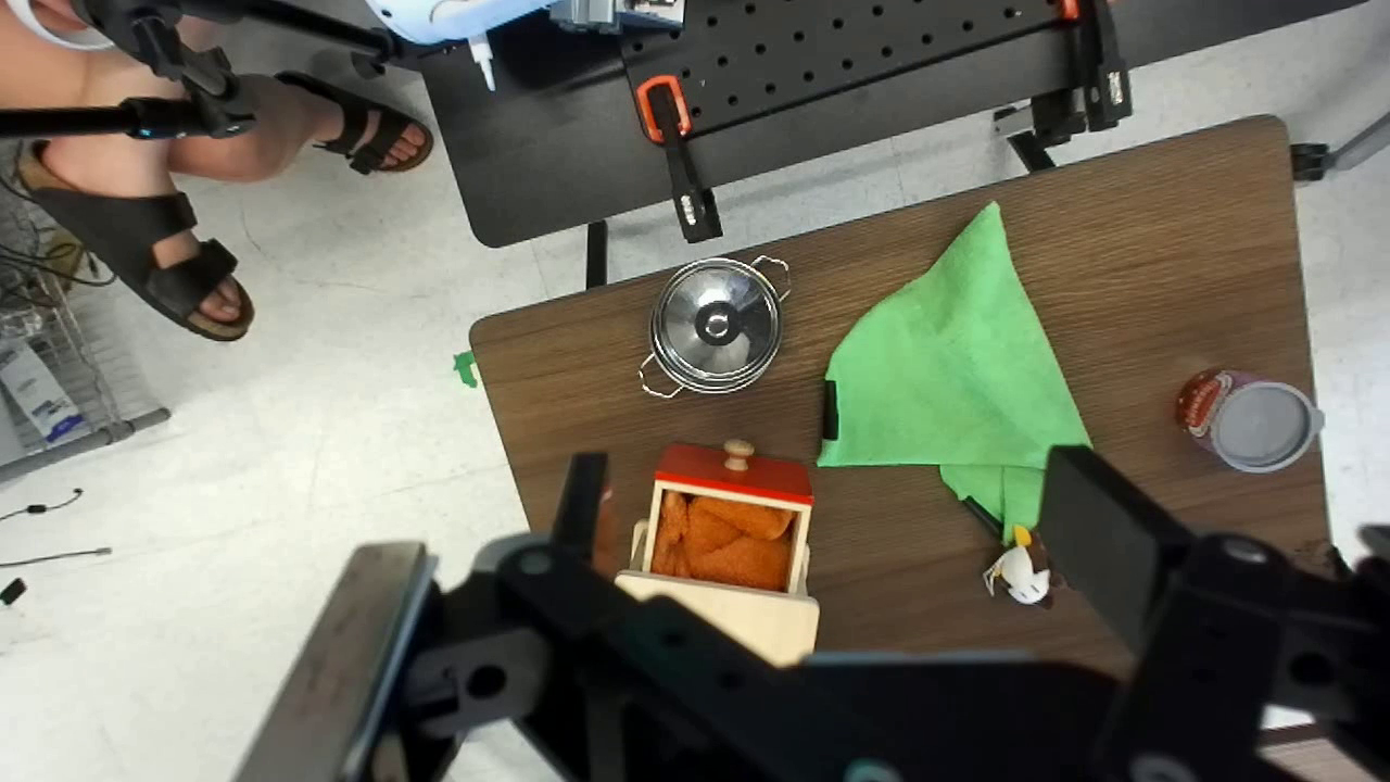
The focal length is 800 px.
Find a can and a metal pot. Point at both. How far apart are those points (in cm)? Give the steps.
Can: at (1252, 419), depth: about 55.5 cm
Metal pot: at (717, 313), depth: about 61.5 cm
Offset across the image: about 38.0 cm
Depth offset = 61.5 - 55.5 = 6.0 cm
Straight-line distance = sqrt(offset across the image^2 + depth offset^2) = sqrt(38.0^2 + 6.0^2) = 38.5 cm
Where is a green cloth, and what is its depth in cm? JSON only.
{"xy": [952, 398], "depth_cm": 60.3}
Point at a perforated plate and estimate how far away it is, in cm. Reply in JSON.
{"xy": [760, 55], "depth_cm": 56.4}
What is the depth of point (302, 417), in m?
1.552
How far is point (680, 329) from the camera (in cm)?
62.3
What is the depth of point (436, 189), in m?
1.428
